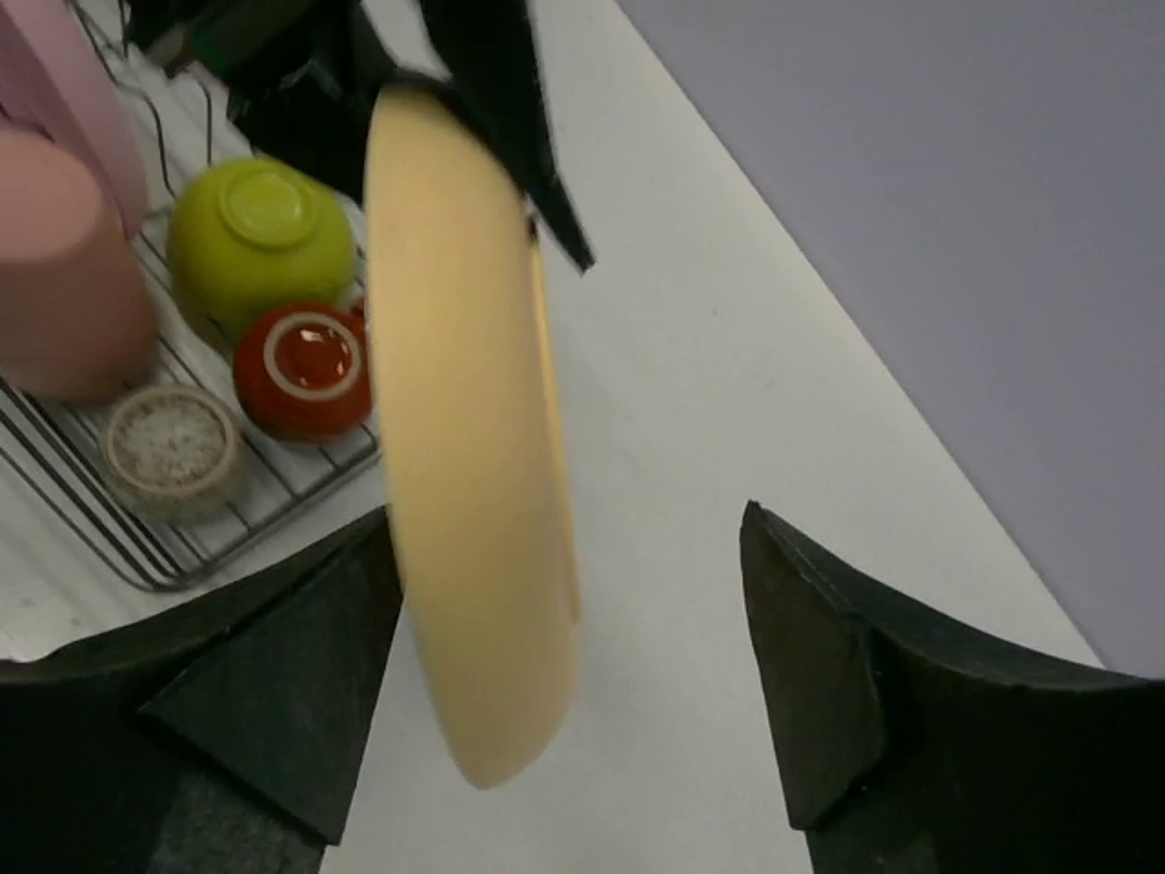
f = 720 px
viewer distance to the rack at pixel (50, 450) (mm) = 392
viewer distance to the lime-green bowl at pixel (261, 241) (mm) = 392
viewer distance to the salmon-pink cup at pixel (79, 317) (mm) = 321
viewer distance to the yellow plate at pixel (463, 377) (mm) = 128
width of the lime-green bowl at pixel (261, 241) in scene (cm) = 10
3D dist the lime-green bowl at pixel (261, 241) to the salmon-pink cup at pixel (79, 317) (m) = 0.10
